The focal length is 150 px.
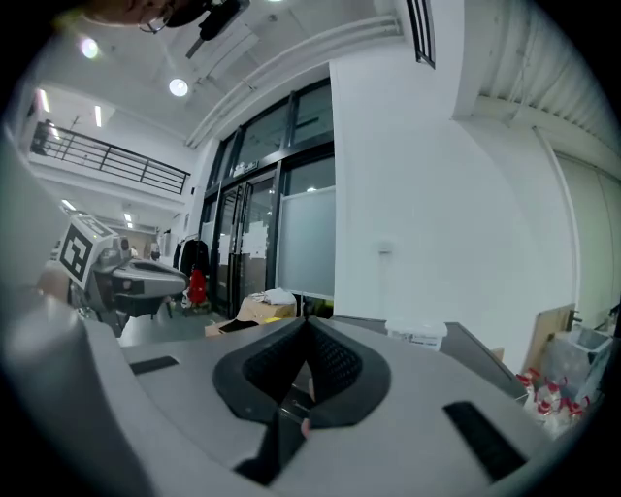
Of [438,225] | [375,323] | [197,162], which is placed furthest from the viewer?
[197,162]

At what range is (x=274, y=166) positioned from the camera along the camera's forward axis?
2.14m

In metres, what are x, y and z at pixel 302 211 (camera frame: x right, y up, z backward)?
(-0.114, 0.431, -1.806)

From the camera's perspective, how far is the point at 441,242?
0.80 metres

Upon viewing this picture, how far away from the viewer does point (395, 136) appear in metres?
1.01

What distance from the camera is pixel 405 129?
964 millimetres

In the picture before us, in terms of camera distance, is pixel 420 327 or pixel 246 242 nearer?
pixel 420 327

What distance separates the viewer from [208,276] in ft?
8.31

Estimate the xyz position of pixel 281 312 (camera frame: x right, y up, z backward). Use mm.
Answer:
(-275, -624, -1281)

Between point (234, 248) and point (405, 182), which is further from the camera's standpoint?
point (234, 248)

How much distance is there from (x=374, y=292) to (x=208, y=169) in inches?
186.74

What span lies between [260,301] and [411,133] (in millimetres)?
2106

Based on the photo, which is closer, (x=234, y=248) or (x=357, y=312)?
(x=357, y=312)

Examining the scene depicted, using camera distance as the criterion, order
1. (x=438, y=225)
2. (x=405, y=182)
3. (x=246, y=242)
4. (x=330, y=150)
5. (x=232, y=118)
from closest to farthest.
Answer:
(x=438, y=225), (x=405, y=182), (x=330, y=150), (x=246, y=242), (x=232, y=118)

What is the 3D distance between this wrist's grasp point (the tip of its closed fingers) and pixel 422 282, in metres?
1.08

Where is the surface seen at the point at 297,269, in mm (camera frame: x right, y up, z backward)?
(-167, -289, -1731)

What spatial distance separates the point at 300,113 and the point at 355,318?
337.7 centimetres

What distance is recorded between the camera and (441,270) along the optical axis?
2.590 feet

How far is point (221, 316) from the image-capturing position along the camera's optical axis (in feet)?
7.45

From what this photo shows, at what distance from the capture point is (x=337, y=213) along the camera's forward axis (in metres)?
1.21

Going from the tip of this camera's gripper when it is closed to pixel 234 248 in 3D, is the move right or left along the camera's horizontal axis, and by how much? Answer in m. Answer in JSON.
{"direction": "left", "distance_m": 1.289}

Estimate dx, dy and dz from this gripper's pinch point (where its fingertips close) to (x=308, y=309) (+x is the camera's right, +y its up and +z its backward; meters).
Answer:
(-0.033, -0.731, -1.599)

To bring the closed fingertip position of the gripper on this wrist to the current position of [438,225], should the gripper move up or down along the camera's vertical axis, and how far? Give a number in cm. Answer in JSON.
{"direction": "up", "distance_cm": 19.0}

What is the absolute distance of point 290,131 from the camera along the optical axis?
7.164 ft

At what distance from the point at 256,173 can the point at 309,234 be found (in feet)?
5.12

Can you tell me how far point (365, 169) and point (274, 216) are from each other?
127.4cm

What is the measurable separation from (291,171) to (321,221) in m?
1.05
